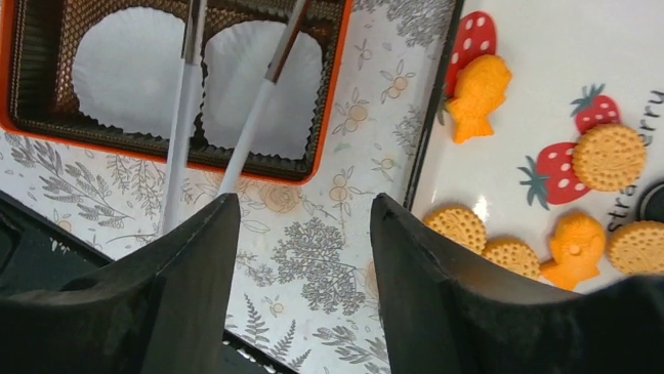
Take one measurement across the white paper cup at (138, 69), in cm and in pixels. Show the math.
Physical span ≈ 7.4 cm
Endpoints: (74, 60), (179, 76)
Span in pixels = √((179 - 74)² + (76 - 60)²) = 106 px
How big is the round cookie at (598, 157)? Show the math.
Physical span ≈ 5.0 cm
Endpoints: (573, 157), (646, 157)
Span in pixels = 646 - 573 = 73 px
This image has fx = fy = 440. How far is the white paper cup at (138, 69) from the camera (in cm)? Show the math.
Depth = focal length × physical span / span in pixels = 440 × 7.4 / 106 = 30.7 cm
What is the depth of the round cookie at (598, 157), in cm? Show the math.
Depth = focal length × physical span / span in pixels = 440 × 5.0 / 73 = 30.1 cm
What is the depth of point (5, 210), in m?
0.333
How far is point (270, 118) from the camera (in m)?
0.315
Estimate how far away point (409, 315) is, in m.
0.090
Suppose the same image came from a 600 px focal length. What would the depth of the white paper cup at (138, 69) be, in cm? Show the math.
Depth = focal length × physical span / span in pixels = 600 × 7.4 / 106 = 41.9 cm
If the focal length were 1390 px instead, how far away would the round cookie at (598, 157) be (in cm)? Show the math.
Depth = focal length × physical span / span in pixels = 1390 × 5.0 / 73 = 95.2 cm
